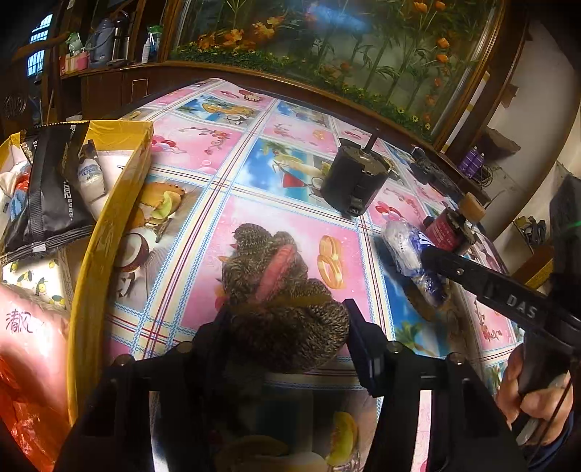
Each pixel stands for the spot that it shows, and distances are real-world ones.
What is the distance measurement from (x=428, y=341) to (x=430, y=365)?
4.94 inches

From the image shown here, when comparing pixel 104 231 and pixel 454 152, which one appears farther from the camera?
pixel 454 152

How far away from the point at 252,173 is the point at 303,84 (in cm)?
110.7

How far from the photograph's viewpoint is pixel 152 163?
0.19 m

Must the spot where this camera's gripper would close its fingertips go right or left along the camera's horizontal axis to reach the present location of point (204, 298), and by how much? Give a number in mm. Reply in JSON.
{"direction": "left", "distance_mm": 52}

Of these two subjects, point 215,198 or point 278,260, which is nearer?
point 278,260

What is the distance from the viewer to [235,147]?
0.831 ft

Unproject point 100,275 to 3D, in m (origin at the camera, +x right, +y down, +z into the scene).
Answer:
(-0.099, 0.016, 0.085)

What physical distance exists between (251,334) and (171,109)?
0.36 metres

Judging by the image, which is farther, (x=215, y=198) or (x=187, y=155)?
(x=187, y=155)

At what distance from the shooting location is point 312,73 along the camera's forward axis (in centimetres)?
98.2

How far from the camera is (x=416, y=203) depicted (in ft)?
1.09

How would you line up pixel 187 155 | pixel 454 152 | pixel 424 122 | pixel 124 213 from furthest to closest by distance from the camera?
pixel 454 152 → pixel 424 122 → pixel 187 155 → pixel 124 213

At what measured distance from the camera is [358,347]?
8.4 centimetres

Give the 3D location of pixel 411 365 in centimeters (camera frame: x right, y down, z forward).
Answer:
(4.3, 4.3, 6.2)

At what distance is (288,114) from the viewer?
0.42 meters

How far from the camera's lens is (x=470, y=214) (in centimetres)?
18.5

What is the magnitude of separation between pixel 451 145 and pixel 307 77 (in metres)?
1.15

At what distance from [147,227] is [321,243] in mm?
142

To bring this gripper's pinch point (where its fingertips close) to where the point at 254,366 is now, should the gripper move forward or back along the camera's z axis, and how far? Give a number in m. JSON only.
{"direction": "back", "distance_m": 0.021}

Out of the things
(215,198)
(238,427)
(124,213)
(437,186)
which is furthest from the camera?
(437,186)

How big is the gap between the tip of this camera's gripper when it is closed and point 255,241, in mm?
43

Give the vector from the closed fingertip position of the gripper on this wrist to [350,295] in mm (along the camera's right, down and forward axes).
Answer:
(47, 4, 33)

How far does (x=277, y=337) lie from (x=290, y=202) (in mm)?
154

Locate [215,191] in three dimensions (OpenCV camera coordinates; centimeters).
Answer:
(-6.8, -4.9, 19.1)

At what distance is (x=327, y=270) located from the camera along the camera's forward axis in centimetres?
17.3

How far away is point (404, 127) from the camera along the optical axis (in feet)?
3.70
